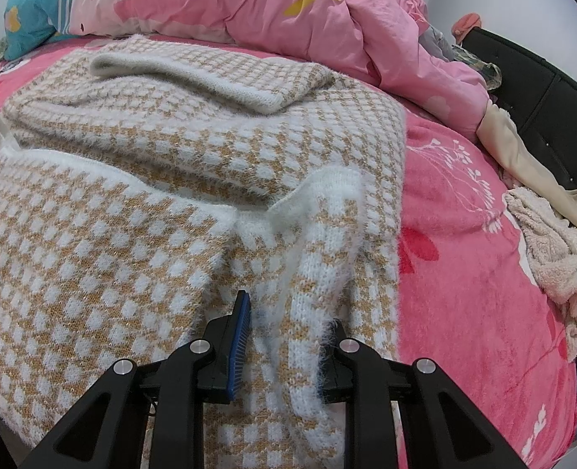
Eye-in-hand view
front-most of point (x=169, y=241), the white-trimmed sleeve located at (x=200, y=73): point (x=169, y=241)
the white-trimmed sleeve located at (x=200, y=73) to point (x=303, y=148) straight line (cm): 11.8
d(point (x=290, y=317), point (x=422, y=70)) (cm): 44.3
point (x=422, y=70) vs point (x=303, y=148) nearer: point (x=303, y=148)
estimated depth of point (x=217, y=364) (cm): 7.0
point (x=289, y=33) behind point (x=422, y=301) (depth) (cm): 18.4
